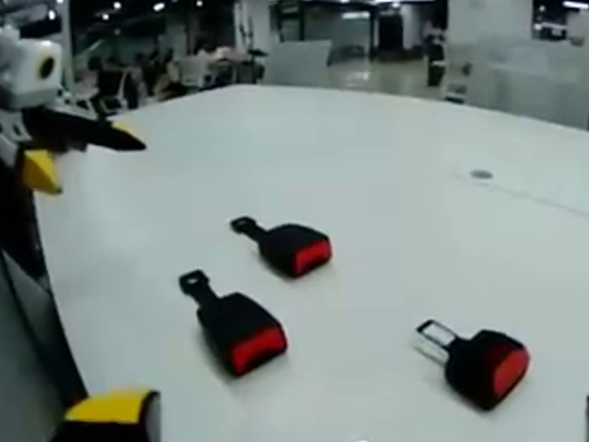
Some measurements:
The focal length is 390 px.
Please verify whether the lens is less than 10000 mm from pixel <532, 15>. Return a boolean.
True
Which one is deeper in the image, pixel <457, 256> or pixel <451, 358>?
Probably pixel <457, 256>.
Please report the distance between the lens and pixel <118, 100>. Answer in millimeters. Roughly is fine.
3946 mm from the camera.
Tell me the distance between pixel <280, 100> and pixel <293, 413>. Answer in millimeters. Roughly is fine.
~1260 mm
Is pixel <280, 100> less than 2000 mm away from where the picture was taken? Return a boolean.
True
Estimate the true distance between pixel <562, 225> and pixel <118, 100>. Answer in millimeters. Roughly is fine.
They're about 4468 mm apart.
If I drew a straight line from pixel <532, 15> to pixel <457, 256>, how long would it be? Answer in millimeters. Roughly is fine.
Somewhere around 5473 mm.
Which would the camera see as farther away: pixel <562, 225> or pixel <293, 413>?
Pixel <562, 225>, it's more distant.
